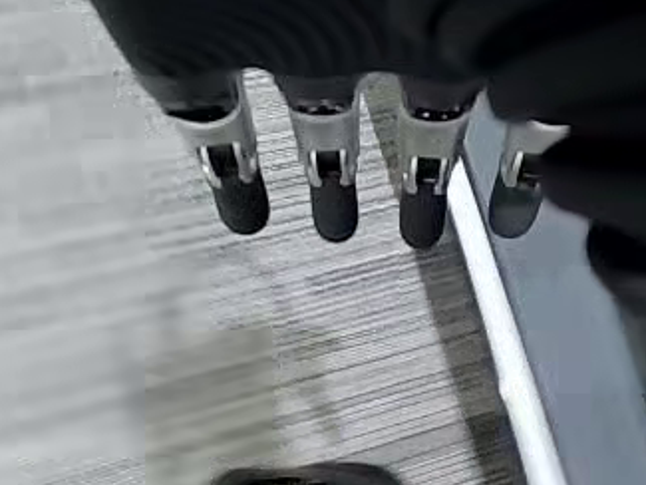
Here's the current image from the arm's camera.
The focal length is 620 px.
**Estimate how far from the lens the surface at (404,160) is.**
16.3 cm

**What is the depth value of the surface at (589,326)?**
48.6 cm

**Tell me how far into the scene the surface at (273,309) sits, measured from the camera.**
63.9 cm

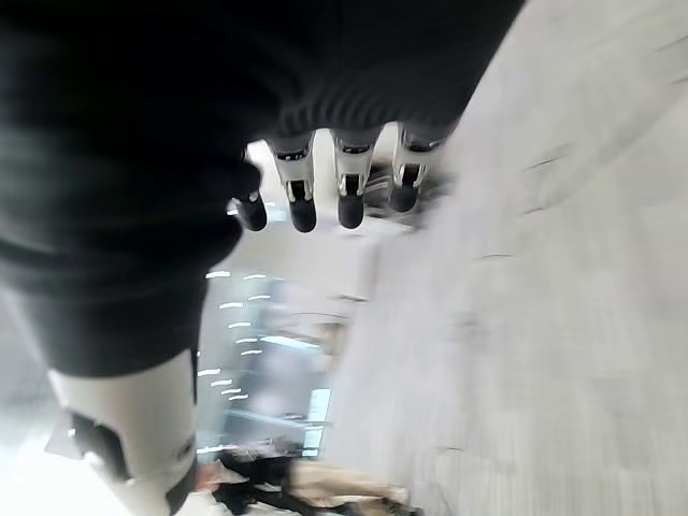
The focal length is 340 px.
**Estimate how far from the lens the surface at (144,495) is.**
8.4 cm

**What is the depth value of the surface at (407,91)?**
7.0 cm

**Tell me how far into the scene the surface at (370,73) sits, measured from the camera.**
6.4 cm

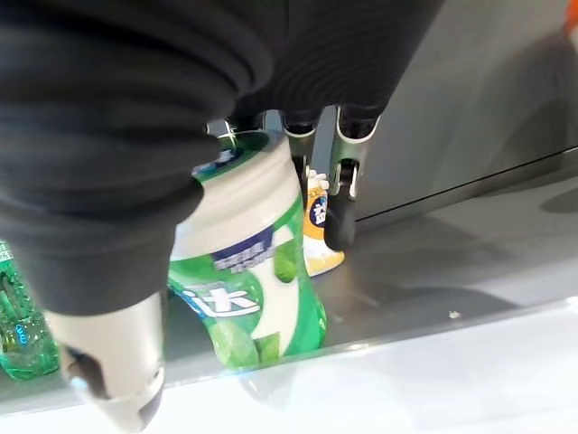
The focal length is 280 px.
**Estimate how far from the lens the surface at (211,91) is.**
5.8 cm

**What is the depth value of the surface at (376,114)?**
10.1 cm

**Tell me how far into the scene the surface at (212,199) sits, measured from the camera.**
9.0 cm

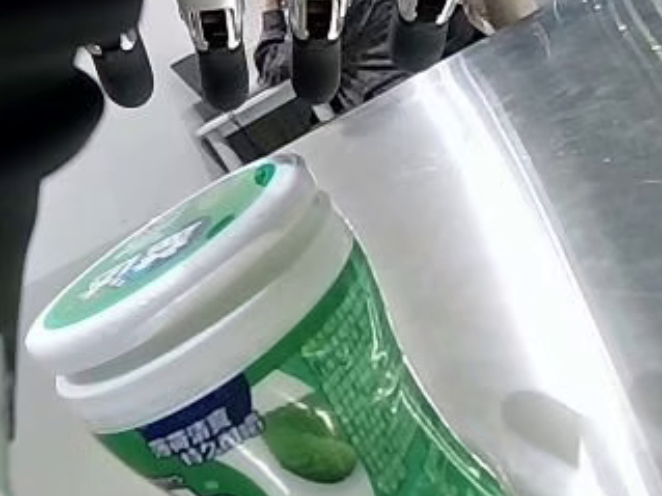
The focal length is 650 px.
**Estimate how far from the lens the surface at (453,355) is.**
23.3 cm

**What is the depth value of the surface at (52,335)?**
10.7 cm

**Tell me how far into the scene the surface at (185,343) sits, measured from the camera.**
10.3 cm

